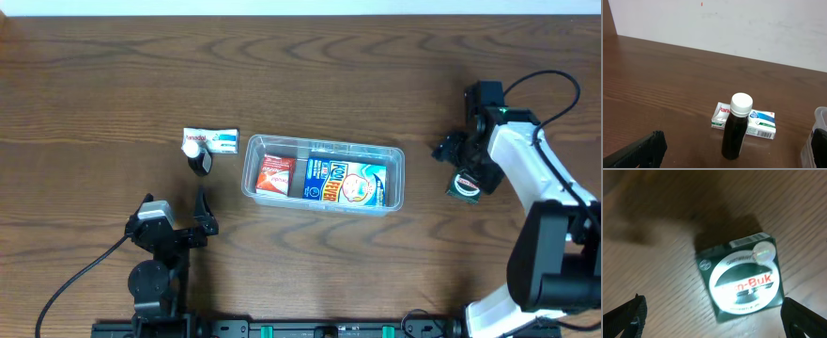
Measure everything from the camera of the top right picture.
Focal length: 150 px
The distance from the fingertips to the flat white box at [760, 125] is 0.199 meters.
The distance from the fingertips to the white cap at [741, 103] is 0.111 meters.
